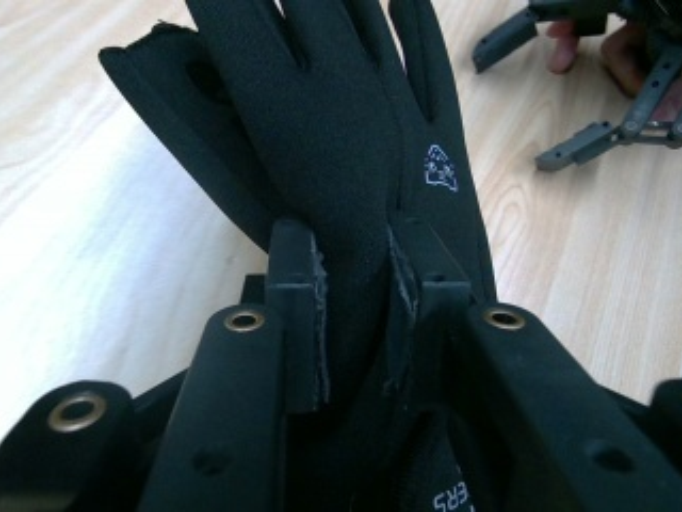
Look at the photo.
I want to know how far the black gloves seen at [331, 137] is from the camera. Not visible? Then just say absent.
I'd say 10.9 centimetres.
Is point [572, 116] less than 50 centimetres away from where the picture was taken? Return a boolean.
true
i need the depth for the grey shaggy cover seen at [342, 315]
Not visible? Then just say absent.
absent
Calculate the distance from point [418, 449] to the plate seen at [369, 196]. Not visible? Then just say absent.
absent
